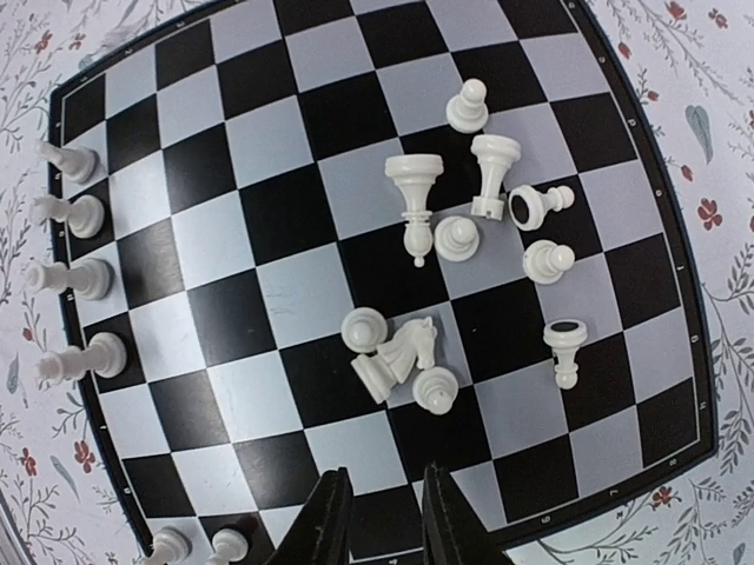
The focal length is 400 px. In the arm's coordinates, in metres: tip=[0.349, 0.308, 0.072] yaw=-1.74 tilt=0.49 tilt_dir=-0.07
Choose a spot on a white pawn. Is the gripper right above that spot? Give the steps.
White pawn: pixel (467, 112)
Where the gripper would land: (390, 430)
Error right in the image ≈ 0.030 m
Error up in the image ≈ 0.114 m
Image right, in the arm's axes = (cos(yaw), sin(yaw)) = (cos(-1.74), sin(-1.74)) = (-0.168, -0.986)
Image up, in the arm's axes = (-sin(yaw), cos(yaw)) = (0.986, -0.168)
Move = error right × image right + error up × image up = 0.030 × (-0.168, -0.986) + 0.114 × (0.986, -0.168) = (0.107, -0.049) m
New position = tip + move = (0.349, 0.308) + (0.107, -0.049) = (0.456, 0.259) m
Distance to move = √(0.107² + (-0.049)²) = 0.118 m
Lined up (within 0.02 m)? 0.118 ≥ 0.02, so no
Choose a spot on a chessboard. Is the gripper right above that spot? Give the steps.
Chessboard: pixel (244, 126)
Where the gripper would land: (390, 430)
Error right in the image ≈ -0.056 m
Error up in the image ≈ 0.118 m
Image right, in the arm's axes = (cos(yaw), sin(yaw)) = (cos(-1.74), sin(-1.74)) = (-0.168, -0.986)
Image up, in the arm's axes = (-sin(yaw), cos(yaw)) = (0.986, -0.168)
Move = error right × image right + error up × image up = -0.056 × (-0.168, -0.986) + 0.118 × (0.986, -0.168) = (0.126, 0.035) m
New position = tip + move = (0.349, 0.308) + (0.126, 0.035) = (0.475, 0.343) m
Distance to move = √(0.126² + 0.035²) = 0.131 m
Lined up (within 0.02 m)? 0.131 ≥ 0.02, so no
